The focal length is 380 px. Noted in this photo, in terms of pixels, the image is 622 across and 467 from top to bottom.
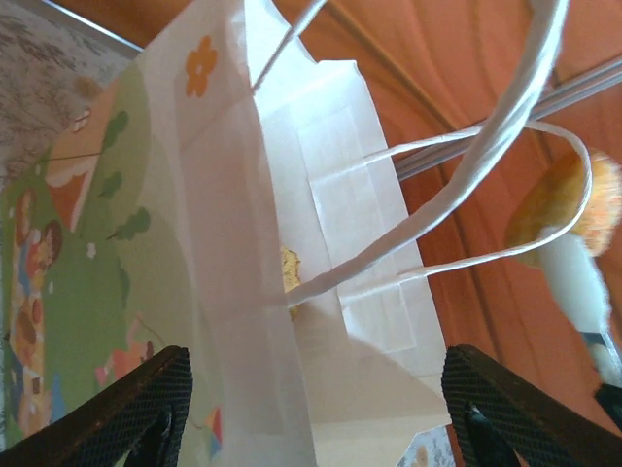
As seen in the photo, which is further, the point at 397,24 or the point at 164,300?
the point at 397,24

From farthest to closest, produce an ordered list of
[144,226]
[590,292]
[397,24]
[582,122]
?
[582,122], [397,24], [590,292], [144,226]

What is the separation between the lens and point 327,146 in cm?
24.2

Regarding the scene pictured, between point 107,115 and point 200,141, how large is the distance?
0.088 m

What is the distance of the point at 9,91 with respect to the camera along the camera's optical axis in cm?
32.3

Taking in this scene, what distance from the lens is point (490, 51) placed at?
607 mm

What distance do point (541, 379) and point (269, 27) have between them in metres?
0.780

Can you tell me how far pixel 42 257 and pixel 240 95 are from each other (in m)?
0.183

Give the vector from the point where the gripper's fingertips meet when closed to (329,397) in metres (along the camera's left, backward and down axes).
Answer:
(-0.008, -0.113, 0.058)

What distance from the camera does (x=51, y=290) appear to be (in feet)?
0.726

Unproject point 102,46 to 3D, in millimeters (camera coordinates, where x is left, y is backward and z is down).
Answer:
(229, -411, -204)

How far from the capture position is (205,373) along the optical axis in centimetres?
13.9

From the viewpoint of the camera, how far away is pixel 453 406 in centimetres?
8.9

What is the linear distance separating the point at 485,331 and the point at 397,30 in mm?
582

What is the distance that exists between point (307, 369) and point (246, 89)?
0.154m

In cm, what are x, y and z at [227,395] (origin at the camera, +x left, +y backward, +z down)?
(2.9, -13.1, 5.7)

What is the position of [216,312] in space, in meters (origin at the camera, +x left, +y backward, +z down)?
(0.034, -0.137, 0.029)

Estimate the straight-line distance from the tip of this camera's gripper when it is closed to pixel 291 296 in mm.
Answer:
26

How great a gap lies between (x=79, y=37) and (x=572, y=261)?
0.502 meters

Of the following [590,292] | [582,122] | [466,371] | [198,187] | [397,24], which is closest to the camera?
[466,371]

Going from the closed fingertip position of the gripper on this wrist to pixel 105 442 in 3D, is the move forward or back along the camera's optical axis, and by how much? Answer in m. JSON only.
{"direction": "back", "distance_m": 0.037}

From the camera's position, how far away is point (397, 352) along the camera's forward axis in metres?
0.208

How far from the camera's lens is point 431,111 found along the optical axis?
74.4cm

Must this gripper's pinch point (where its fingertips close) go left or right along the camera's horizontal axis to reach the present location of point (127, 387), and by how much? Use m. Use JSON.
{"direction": "left", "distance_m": 0.036}

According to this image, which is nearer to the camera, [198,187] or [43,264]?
[198,187]

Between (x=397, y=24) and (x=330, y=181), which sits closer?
(x=330, y=181)

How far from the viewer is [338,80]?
0.229 meters
